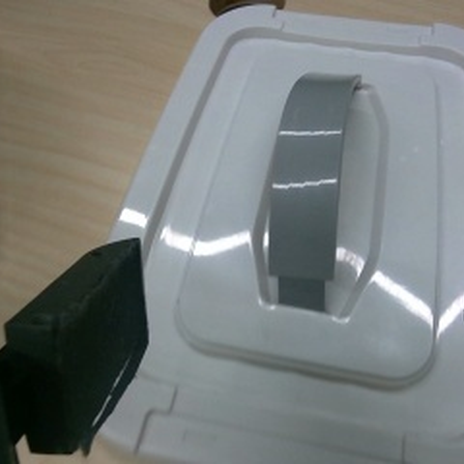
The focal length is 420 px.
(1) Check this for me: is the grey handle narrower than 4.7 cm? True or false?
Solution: True.
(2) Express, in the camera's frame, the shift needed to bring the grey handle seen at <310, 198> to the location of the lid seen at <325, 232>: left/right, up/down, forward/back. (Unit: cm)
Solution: Right by 0.5 cm / down by 1.2 cm / back by 0.0 cm.
